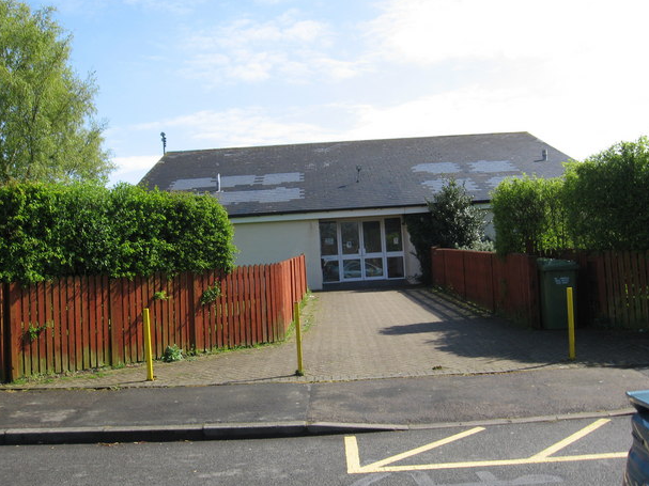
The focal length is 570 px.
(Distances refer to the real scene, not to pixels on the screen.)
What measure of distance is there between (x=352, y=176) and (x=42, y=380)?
17048 millimetres

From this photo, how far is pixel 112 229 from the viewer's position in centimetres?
892

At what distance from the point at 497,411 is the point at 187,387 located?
12.9 ft

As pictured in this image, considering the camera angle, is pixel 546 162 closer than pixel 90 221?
No

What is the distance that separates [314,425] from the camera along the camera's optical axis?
234 inches

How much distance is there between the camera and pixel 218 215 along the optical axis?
9.74 metres

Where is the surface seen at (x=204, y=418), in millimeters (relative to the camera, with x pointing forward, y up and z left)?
(6269, -1927, 1316)

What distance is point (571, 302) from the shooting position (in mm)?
8199

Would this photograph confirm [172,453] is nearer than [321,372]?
Yes

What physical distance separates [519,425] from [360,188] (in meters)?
17.1

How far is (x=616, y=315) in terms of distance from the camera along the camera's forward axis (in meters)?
10.1

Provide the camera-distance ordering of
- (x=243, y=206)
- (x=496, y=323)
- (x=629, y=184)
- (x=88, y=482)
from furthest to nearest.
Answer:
(x=243, y=206), (x=496, y=323), (x=629, y=184), (x=88, y=482)

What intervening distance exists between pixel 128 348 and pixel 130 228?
192 centimetres

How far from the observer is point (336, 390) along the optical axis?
7194 millimetres

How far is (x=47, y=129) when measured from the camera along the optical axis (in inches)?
904

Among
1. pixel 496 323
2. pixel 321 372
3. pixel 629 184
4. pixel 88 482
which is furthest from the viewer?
pixel 496 323

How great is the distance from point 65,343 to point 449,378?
5.69 meters

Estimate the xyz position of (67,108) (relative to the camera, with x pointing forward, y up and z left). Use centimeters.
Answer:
(2470, 585, 1114)

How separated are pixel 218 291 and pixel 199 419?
12.3 feet

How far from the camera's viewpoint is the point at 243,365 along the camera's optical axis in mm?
8726

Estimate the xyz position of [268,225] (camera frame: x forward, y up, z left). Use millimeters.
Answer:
(21114, 634, 2060)

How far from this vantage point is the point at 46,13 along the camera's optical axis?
932 inches
